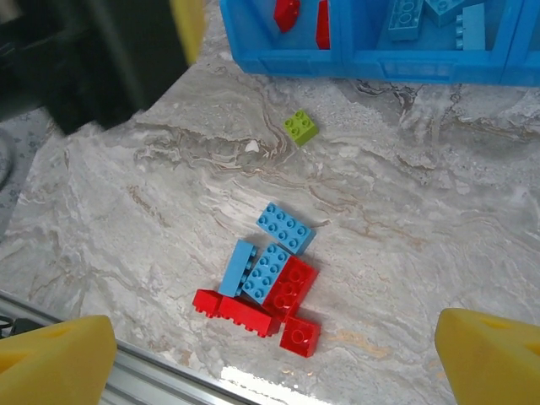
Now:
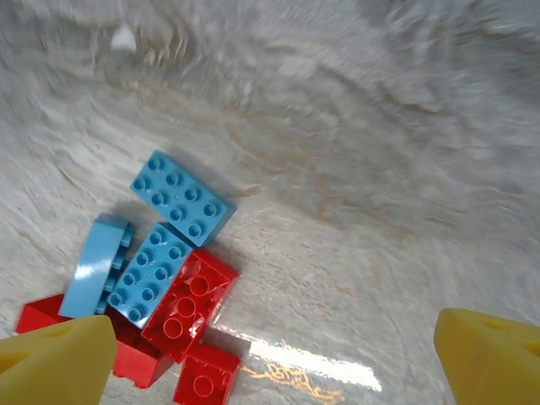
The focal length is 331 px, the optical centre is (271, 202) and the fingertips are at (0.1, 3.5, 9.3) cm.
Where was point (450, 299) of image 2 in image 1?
[455, 282]
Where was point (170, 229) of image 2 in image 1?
[278, 244]
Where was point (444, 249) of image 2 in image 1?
[447, 250]
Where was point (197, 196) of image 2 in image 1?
[293, 224]
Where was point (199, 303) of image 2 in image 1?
[295, 286]
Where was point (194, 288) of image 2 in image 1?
[292, 277]
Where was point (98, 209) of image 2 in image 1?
[235, 239]
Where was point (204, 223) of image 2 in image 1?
[298, 239]
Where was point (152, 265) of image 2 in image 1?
[268, 265]
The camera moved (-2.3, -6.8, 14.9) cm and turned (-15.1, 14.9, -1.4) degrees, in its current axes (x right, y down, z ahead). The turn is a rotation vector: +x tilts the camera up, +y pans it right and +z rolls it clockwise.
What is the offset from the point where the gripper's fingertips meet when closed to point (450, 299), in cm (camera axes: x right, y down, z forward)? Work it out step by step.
Match in image 1: (455, 282)
Lens distortion: small
With the camera's turn undone = (455, 282) rotated by (15.1, -14.9, 1.4) degrees = (350, 192)
Shift in y = 192 - 299 = -107 px
Pixels from centre = 192 - 202 = -10 px
Depth = (focal length · move down - pixels from centre · move ahead) / shift = (331 · (-6.8) - (-10) · 14.9) / (-107) = (-2250.8 - (-149)) / (-107) = -2101.8 / (-107) = 19.6 cm
Right of the camera = (x - centre x) · depth / focal length = (450 - 271) · 19.6 / 331 = 10.6 cm
Down from the camera = (y - centre y) · depth / focal length = (299 - 202) · 19.6 / 331 = 5.7 cm
Offset = (right, down, depth) - fingertips = (10.6, 5.7, 19.6) - (0.1, 3.5, 9.3) = (10.5, 2.2, 10.3) cm
If I closed now, would that point be between the fingertips? no
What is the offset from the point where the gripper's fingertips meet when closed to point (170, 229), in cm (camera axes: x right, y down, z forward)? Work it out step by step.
Match in image 1: (278, 244)
Lens distortion: small
With the camera's turn undone = (278, 244) rotated by (15.1, -14.9, 1.4) degrees = (190, 155)
Shift in y = 155 - 229 = -74 px
Pixels from centre = 155 - 202 = -47 px
Depth = (focal length · move down - pixels from centre · move ahead) / shift = (331 · (-6.8) - (-47) · 14.9) / (-74) = (-2250.8 - (-700.3)) / (-74) = -1550.5 / (-74) = 21.0 cm
Right of the camera = (x - centre x) · depth / focal length = (170 - 271) · 21.0 / 331 = -6.4 cm
Down from the camera = (y - centre y) · depth / focal length = (229 - 202) · 21.0 / 331 = 1.7 cm
Offset = (right, down, depth) - fingertips = (-6.4, 1.7, 21.0) - (0.1, 3.5, 9.3) = (-6.5, -1.8, 11.7) cm
If I closed now, would that point be between the fingertips? no
